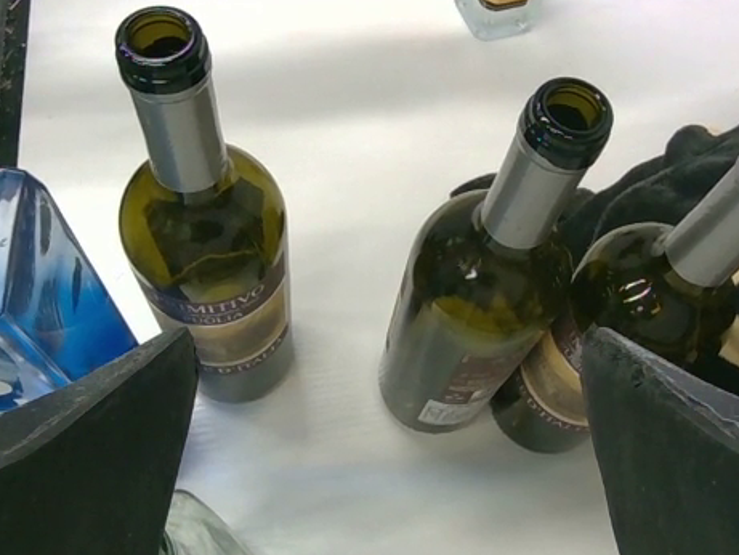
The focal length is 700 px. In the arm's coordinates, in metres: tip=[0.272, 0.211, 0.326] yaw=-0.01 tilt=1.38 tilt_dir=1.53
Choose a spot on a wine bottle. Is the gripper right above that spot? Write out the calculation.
Wine bottle: at (201, 209)
Where the gripper would land: (319, 533)
Offset right in the image ≈ -0.063 m
Offset up in the image ≈ 0.098 m
Image right, in the arm's axes = (cos(yaw), sin(yaw)) = (cos(-0.01), sin(-0.01)) = (1.000, -0.010)
Image up, in the arm's axes = (-sin(yaw), cos(yaw)) = (0.010, 1.000)
Move = offset right × image right + offset up × image up = -0.063 × (1.000, -0.010) + 0.098 × (0.010, 1.000) = (-0.062, 0.099) m
New position = tip + move = (0.272, 0.211) + (-0.062, 0.099) = (0.210, 0.310) m
Distance to move = √((-0.062)² + 0.099²) = 0.117 m
Lined up (within 0.02 m)? 0.117 ≥ 0.02, so no
